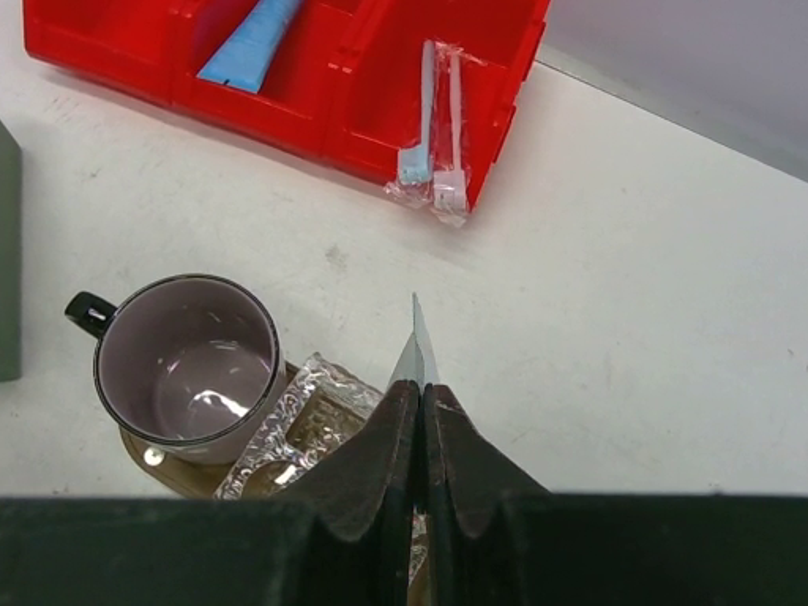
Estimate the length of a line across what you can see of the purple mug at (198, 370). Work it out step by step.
Physical span ~ 8.9 cm
Opposite edges: (97, 387), (282, 356)
Apparent span = sqrt((282 - 97)**2 + (387 - 356)**2) = 188 px
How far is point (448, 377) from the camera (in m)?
0.436
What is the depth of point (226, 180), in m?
0.477
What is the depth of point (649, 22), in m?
0.517
